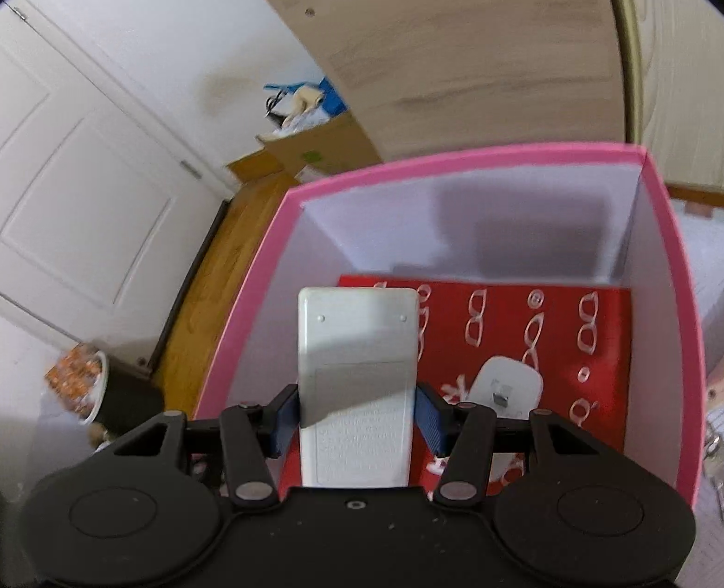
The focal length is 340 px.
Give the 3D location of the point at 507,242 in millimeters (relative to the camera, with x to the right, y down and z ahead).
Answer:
(86, -32, 193)

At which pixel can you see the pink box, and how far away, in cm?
(498, 157), 14.6 cm

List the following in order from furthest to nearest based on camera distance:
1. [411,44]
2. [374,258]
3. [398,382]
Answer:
1. [411,44]
2. [374,258]
3. [398,382]

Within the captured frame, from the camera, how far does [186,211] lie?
3.931 ft

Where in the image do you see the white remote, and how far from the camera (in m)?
[357,387], 0.123 m

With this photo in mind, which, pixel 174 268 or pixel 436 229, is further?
pixel 174 268

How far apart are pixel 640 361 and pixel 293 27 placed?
578 mm

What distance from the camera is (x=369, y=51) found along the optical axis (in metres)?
0.43

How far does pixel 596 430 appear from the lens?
0.14 metres

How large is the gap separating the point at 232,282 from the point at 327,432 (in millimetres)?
1008

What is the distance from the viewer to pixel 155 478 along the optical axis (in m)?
0.05

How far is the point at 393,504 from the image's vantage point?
0.174 ft

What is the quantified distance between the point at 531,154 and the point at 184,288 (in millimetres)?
1284

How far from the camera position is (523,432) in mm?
83

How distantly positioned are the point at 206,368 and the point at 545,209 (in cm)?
95.8

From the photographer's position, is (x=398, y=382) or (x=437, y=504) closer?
(x=437, y=504)

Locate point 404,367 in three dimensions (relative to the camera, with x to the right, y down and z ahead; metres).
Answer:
(0.015, 0.027, 0.124)

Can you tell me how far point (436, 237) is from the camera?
0.21 metres

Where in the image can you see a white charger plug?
(505, 394)

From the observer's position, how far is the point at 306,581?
3.5 centimetres
